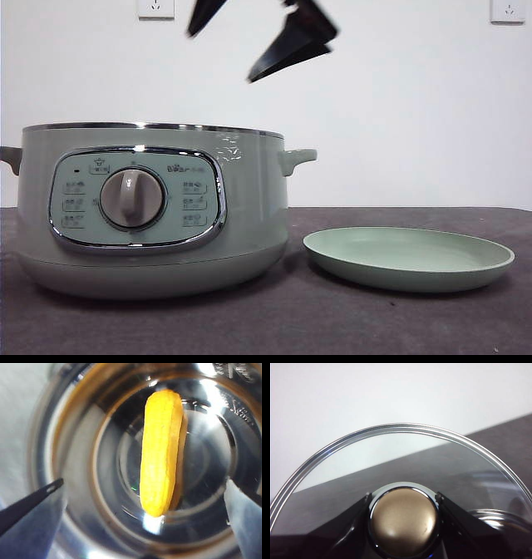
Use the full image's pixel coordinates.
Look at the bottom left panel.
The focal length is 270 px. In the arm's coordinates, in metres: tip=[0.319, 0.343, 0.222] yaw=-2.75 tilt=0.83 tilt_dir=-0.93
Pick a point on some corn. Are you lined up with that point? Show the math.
Corn: pixel (160, 452)
Spot straight below the gripper: (186, 523)
Gap right in the picture: about -0.015 m
Gap up in the picture: about 0.059 m
Picture right, in the arm's axes = (cos(yaw), sin(yaw)) = (cos(-2.75), sin(-2.75)) = (-0.924, -0.382)
Picture up, in the arm's axes = (-sin(yaw), cos(yaw)) = (0.382, -0.924)
Move = gap right * picture right + gap up * picture up = -0.015 * (-0.924, -0.382) + 0.059 * (0.382, -0.924) = (0.036, -0.049) m
New position = tip + move = (0.319, 0.343) + (0.036, -0.049) = (0.355, 0.294) m
Length of the move = sqrt(0.036^2 + (-0.049)^2) = 0.061 m
Lined up (within 0.02 m)? 0.061 >= 0.02, so no
